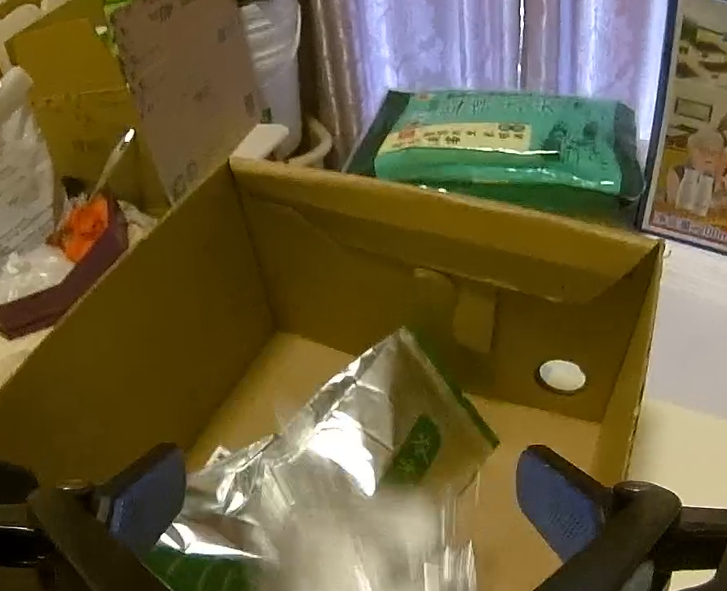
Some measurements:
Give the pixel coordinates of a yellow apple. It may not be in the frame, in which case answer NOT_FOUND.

NOT_FOUND

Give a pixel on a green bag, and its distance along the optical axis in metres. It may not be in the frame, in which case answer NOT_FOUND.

(x=500, y=143), 0.420 m

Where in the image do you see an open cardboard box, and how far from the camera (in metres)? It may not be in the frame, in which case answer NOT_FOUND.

(x=158, y=315), 0.274 m

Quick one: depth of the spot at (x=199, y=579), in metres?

0.213 m

